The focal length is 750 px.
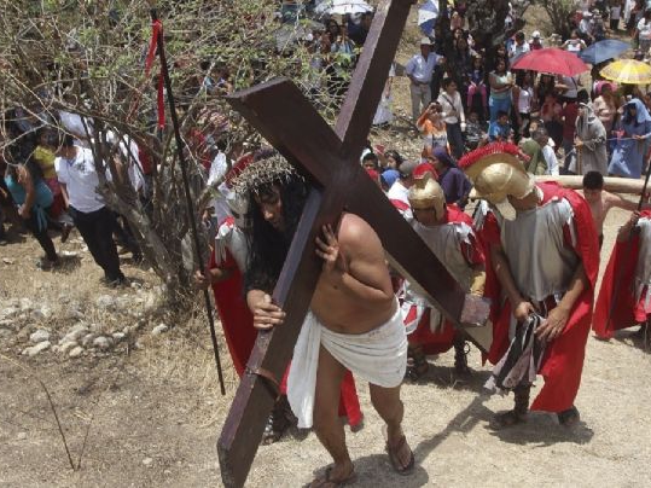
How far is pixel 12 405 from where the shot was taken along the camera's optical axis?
4.97 metres

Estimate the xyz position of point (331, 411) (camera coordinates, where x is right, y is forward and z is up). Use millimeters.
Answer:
(32, 3874, -861)

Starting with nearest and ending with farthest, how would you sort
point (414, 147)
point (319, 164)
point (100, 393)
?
point (319, 164), point (100, 393), point (414, 147)

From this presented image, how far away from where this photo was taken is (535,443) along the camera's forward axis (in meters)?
4.54

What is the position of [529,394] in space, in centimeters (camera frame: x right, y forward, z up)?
(132, 482, -97)

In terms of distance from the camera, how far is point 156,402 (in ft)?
16.5

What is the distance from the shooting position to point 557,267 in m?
4.36

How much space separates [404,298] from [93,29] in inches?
109

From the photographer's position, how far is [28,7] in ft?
16.5

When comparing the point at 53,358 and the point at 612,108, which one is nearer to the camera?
the point at 53,358

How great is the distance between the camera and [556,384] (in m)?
4.40

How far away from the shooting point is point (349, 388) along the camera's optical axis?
4650mm

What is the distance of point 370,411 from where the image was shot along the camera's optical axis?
194 inches

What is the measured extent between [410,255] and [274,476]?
1569 millimetres

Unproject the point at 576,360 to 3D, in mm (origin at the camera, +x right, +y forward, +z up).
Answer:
(1493, 4405, -693)

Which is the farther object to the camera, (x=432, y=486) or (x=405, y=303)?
(x=405, y=303)

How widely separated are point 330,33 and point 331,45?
1.46m

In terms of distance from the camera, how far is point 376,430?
4697mm

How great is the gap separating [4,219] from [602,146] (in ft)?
25.7

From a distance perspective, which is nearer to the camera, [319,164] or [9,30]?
[319,164]

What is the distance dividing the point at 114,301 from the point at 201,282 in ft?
8.76

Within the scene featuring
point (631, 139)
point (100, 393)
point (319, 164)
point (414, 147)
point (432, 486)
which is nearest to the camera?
point (319, 164)

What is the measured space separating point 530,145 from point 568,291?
213 inches
